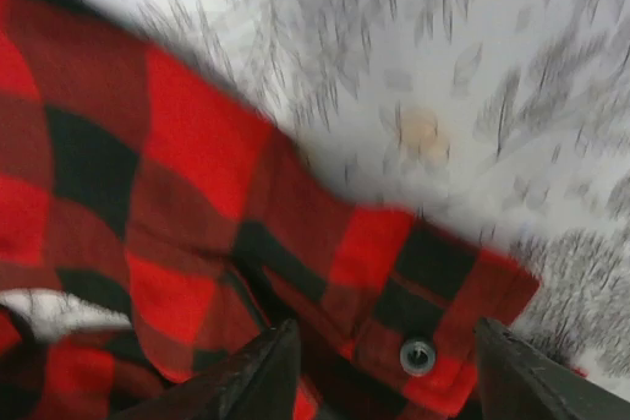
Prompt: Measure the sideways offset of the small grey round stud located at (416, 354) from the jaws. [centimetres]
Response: right 1.0

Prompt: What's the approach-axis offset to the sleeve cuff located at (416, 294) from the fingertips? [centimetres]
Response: 1.7

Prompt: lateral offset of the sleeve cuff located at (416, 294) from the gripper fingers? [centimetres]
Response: right 0.9

